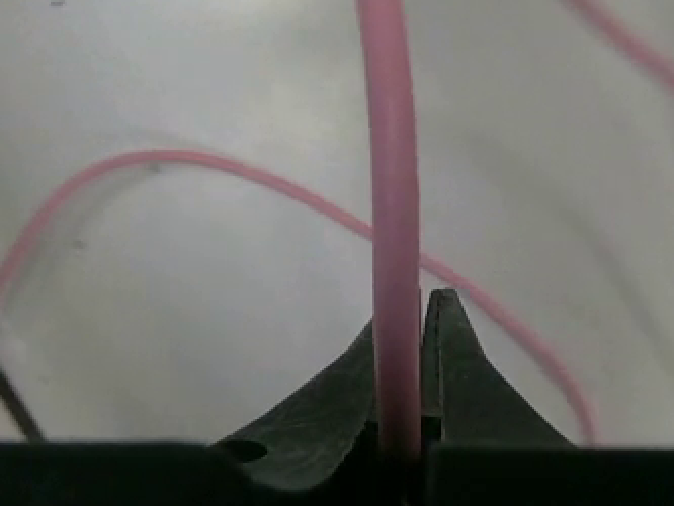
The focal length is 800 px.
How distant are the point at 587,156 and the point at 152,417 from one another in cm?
19.7

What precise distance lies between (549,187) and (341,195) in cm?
8.4

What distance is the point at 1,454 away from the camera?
0.037 meters

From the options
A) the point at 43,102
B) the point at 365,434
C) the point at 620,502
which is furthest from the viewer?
the point at 43,102

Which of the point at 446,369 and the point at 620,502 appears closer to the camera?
the point at 620,502

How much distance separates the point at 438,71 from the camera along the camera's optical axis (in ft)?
1.007

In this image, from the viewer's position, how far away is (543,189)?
31.4cm

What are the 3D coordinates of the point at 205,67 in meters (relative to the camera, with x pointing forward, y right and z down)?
(0.302, -0.048, -0.069)

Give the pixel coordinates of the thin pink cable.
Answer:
(383,69)

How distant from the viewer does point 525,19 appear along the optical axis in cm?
30.7

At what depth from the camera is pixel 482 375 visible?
9.9 cm

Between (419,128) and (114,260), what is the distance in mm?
124

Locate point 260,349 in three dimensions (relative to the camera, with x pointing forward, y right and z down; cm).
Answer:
(31.4, -2.8, 3.6)

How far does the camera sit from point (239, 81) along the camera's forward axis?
0.996ft

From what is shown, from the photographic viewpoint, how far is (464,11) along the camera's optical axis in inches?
12.02

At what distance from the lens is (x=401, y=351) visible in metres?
0.108

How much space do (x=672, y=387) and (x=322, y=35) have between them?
0.205 m

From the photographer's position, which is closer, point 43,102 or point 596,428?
point 43,102
